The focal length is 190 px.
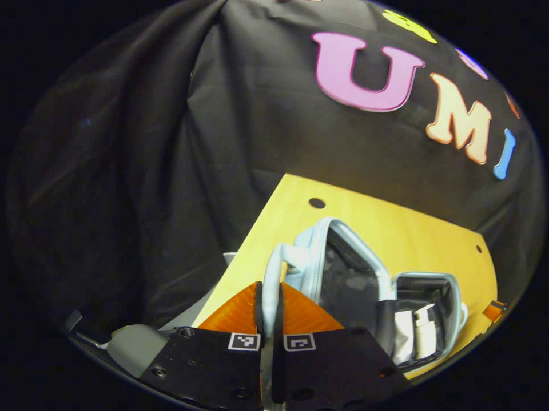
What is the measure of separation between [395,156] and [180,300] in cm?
117.1

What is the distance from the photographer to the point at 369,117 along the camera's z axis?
1.458ft

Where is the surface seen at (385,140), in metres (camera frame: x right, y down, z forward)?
(0.354, -0.237, 0.475)

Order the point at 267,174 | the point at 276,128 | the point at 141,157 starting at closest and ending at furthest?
the point at 141,157 < the point at 276,128 < the point at 267,174

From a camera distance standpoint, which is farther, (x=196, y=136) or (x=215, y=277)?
(x=215, y=277)

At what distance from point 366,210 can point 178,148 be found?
0.71 m

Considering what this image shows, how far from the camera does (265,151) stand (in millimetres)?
671

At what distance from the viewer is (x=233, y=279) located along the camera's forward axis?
0.33 m

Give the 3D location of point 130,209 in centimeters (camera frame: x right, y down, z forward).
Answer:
(-47.0, 1.4, 46.4)

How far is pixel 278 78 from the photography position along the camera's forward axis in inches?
17.70

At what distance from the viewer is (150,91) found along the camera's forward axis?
0.35 meters

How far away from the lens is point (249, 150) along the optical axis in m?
0.69

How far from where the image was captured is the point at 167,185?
590 mm

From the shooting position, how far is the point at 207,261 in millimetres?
858

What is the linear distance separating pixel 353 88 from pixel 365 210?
0.45 meters

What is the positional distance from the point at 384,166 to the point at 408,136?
158mm

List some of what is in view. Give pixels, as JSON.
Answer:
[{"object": "suitcase", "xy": [364, 274]}, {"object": "lid", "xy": [334, 257]}, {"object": "pale blue handle", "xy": [273, 274]}]

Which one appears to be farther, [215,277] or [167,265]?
[215,277]
